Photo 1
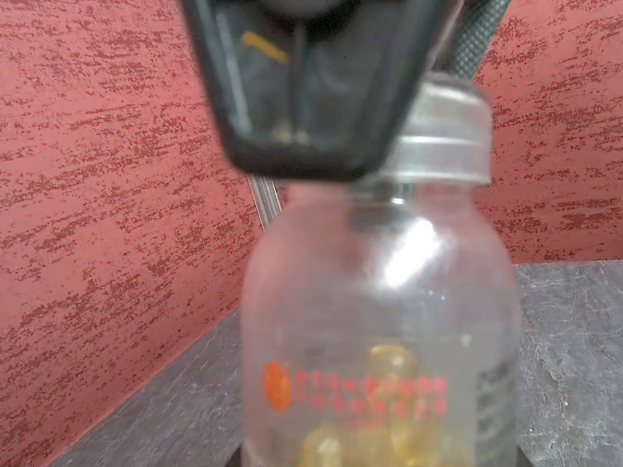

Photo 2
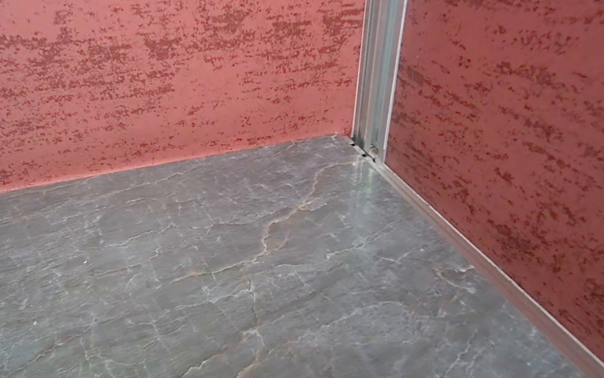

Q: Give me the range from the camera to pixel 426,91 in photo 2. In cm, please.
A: It's 45.5 cm away.
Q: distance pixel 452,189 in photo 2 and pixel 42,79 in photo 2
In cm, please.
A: About 43.2 cm apart.
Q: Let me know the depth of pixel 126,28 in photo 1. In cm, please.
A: Pixel 126,28 in photo 1 sits about 60.8 cm away.
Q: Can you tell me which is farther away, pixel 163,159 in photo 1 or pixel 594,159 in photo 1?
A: Pixel 163,159 in photo 1 sits farther back.
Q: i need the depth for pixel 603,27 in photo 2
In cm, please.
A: Somewhere near 28.9 cm.
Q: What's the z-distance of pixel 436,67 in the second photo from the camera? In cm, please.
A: Its depth is about 43.6 cm.
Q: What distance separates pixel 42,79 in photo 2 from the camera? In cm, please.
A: Close to 37.8 cm.
